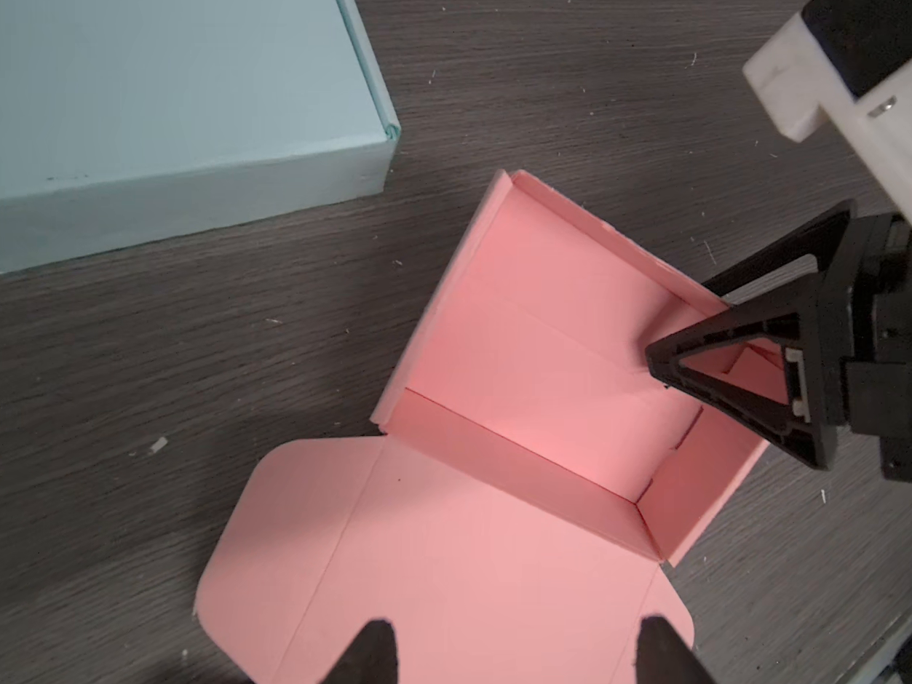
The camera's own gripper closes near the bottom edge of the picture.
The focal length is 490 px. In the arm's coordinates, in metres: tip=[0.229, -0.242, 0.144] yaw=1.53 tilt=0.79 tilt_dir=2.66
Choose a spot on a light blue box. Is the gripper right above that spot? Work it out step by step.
Light blue box: at (94, 103)
Going straight down, the gripper lands at: (389, 566)
Gap right in the picture: about -0.111 m
Gap up in the picture: about 0.146 m
Picture right, in the arm's axes = (cos(yaw), sin(yaw)) = (cos(1.53), sin(1.53)) = (0.041, 0.999)
Picture up, in the arm's axes = (-sin(yaw), cos(yaw)) = (-0.999, 0.041)
Move = gap right * picture right + gap up * picture up = -0.111 * (0.041, 0.999) + 0.146 * (-0.999, 0.041) = (-0.150, -0.105) m
Goal = tip + move = (0.229, -0.242) + (-0.150, -0.105) = (0.079, -0.347) m
Distance to move = sqrt((-0.150)^2 + (-0.105)^2) = 0.183 m
Lined up (within 0.02 m)? 0.183 >= 0.02, so no
